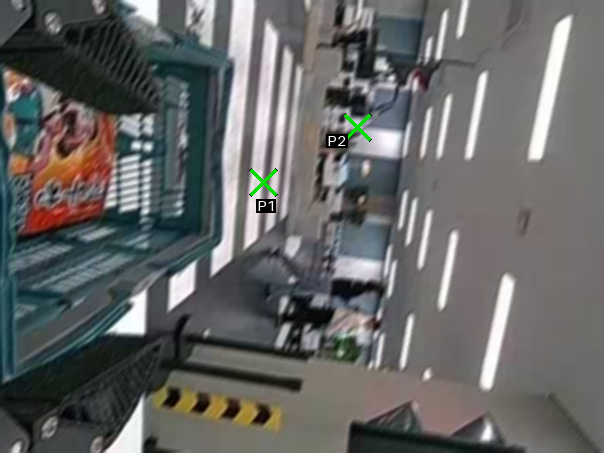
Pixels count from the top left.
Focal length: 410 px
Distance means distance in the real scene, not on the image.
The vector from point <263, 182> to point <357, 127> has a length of 5.75 m.
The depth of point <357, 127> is 9.77 m.
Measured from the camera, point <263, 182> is 4.62 m away.
